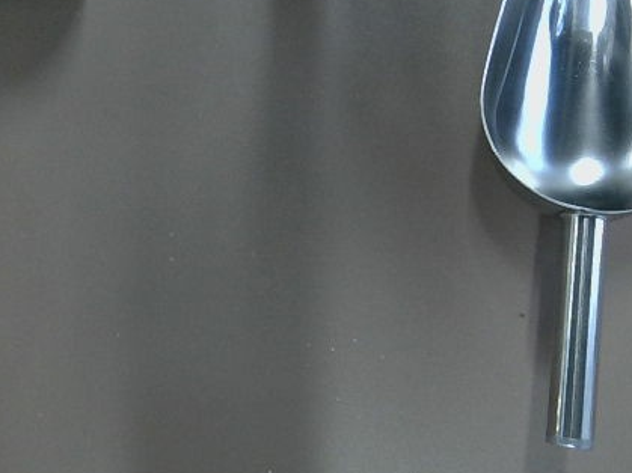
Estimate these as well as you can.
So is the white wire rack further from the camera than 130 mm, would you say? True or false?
not in view
i need the depth for the spot at pixel column 521, row 375
around 320 mm
Distance between the shiny metal scoop located at column 596, row 73 and the spot at pixel column 373, row 279 please
around 137 mm
